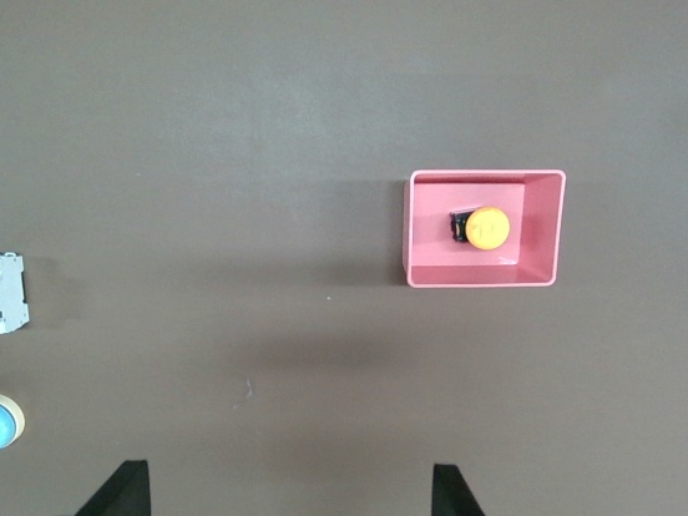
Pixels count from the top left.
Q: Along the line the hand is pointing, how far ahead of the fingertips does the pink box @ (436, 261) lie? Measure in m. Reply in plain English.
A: Along the gripper's pointing direction, the pink box @ (436, 261) lies ahead of the fingertips by 0.369 m.
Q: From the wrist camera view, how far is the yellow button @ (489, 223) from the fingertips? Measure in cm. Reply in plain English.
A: The gap between the jaw tips and the yellow button @ (489, 223) is about 34.0 cm.
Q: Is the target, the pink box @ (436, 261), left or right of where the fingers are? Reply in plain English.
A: Relative to the gripper, the pink box @ (436, 261) is on the right.
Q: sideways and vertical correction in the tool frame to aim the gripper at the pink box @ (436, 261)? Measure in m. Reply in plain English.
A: In the end effector's frame, pointing the fingers straight at the pink box @ (436, 261) calls for a shift of 0.133 m right and 0.061 m up.
